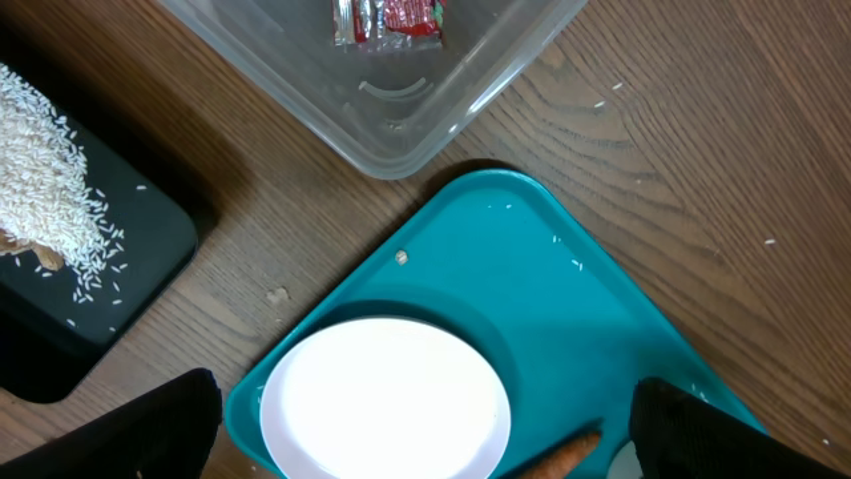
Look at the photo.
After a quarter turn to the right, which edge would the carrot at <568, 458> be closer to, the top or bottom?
Bottom.
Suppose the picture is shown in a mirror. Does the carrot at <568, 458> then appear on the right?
No.
